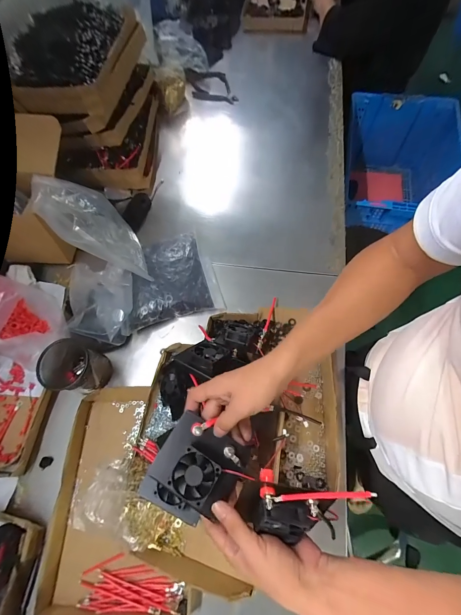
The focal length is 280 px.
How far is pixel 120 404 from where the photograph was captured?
0.530 m

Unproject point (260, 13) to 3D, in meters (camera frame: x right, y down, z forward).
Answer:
(0.108, -1.040, 0.974)

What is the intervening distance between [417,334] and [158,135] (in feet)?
2.844

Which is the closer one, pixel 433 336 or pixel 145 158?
pixel 433 336

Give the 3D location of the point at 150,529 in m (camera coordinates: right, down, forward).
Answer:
(-0.116, 0.321, 0.398)

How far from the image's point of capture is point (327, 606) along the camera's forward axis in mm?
257

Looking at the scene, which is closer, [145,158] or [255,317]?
[255,317]

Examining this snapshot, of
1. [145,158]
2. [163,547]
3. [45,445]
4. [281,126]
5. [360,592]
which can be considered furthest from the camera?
[281,126]

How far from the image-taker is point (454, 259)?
0.277 metres

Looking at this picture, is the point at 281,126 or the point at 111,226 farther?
the point at 281,126

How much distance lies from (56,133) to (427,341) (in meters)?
0.791

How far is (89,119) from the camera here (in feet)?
1.997

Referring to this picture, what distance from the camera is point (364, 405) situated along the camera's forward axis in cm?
47.2

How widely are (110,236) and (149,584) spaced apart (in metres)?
0.581

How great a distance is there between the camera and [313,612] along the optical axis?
0.258 meters

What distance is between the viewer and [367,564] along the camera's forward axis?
28.8 cm

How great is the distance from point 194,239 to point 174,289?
152mm

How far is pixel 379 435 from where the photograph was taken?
1.244 ft

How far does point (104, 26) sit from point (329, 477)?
3.339ft

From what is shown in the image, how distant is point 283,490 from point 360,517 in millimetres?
1140

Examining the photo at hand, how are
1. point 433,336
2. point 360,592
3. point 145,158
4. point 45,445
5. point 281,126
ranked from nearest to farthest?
point 360,592
point 433,336
point 45,445
point 145,158
point 281,126

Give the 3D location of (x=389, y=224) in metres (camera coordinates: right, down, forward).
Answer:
(0.582, -0.302, 1.009)

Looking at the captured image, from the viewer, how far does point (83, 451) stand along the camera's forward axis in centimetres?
50.1
